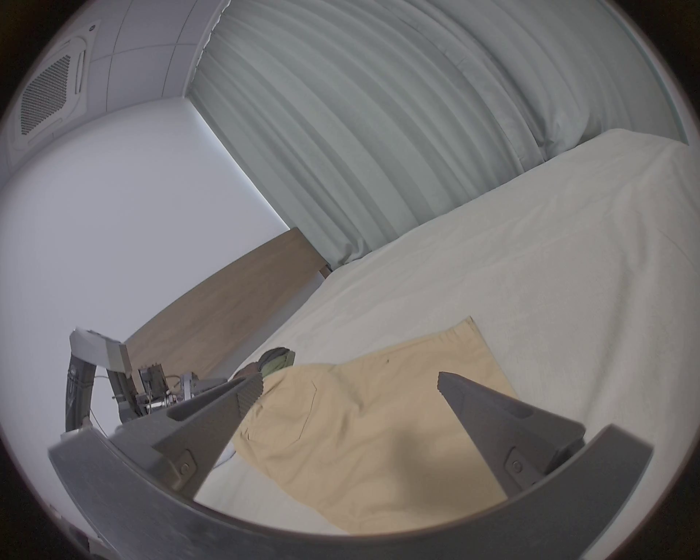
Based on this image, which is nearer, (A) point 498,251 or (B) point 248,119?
(A) point 498,251

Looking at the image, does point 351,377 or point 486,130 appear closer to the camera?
point 351,377

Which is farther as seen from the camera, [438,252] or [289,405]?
[438,252]

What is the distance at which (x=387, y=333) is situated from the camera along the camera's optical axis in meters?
0.367

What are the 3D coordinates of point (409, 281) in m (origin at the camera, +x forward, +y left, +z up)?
(0.504, -0.165, -0.002)

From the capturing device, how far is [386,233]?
45.97 inches

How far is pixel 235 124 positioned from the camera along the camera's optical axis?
107.0 cm

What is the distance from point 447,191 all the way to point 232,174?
5.211ft

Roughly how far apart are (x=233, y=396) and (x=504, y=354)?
0.249 metres

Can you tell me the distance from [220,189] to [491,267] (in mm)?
1672

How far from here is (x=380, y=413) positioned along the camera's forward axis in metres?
0.207

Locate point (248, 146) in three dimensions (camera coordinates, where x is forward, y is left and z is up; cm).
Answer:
(114.5, 76.5, 102.6)

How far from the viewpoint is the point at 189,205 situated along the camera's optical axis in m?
1.005

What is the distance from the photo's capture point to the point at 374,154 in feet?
2.963

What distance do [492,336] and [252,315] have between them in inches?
43.68

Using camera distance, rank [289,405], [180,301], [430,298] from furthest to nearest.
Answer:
[180,301]
[430,298]
[289,405]

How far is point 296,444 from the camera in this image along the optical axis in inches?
8.17

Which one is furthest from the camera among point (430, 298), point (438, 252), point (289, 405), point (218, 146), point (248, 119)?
point (218, 146)

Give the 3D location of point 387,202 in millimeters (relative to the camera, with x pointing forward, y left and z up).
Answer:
(1025, -216, 450)

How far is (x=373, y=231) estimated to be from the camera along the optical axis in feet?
3.926

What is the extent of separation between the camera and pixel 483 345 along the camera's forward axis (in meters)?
0.195

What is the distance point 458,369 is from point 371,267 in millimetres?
719

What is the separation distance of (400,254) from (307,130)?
0.966 meters
